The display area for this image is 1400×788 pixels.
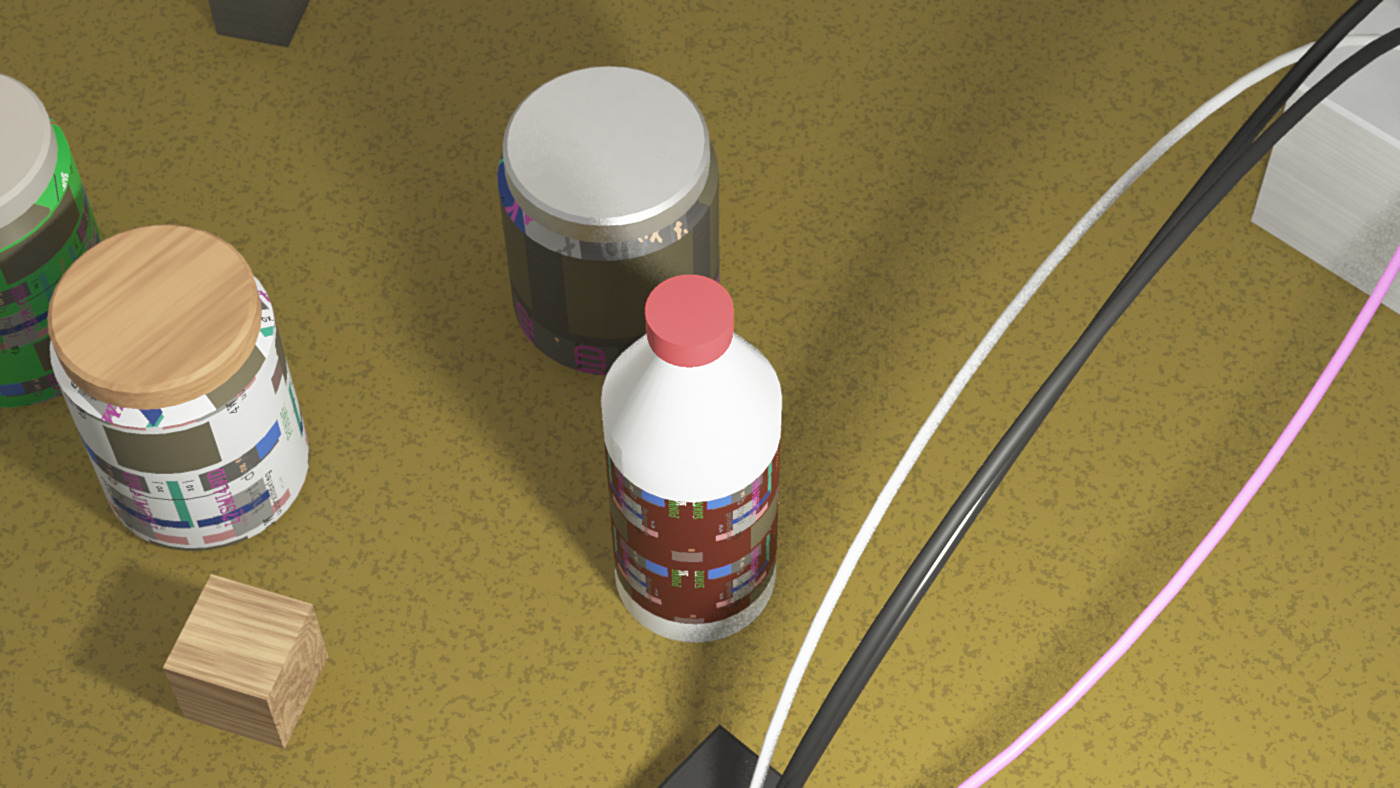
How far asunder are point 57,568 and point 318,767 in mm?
144

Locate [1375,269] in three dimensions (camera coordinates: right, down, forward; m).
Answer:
(0.289, -0.053, 1.001)

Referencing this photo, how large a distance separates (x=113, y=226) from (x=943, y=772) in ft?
1.459

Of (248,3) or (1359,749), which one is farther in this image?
(248,3)

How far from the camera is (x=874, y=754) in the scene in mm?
897

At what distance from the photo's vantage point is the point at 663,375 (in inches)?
31.76

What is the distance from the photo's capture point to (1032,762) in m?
0.894

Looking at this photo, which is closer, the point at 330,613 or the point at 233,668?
the point at 233,668

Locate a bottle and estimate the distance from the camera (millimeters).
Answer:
(693, 467), 820 millimeters

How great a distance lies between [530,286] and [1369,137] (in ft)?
1.141

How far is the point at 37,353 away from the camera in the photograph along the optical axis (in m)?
0.959

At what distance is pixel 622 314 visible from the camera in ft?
3.128

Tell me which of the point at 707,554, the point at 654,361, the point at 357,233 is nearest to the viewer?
the point at 654,361

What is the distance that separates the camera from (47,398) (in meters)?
0.984

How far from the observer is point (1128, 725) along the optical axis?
90.3cm

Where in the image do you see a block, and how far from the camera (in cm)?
[246, 661], 87.5 cm

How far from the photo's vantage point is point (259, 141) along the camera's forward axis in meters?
1.072

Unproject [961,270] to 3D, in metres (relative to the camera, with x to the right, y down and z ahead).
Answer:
(0.115, -0.054, 1.026)

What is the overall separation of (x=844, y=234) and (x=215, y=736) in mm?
350
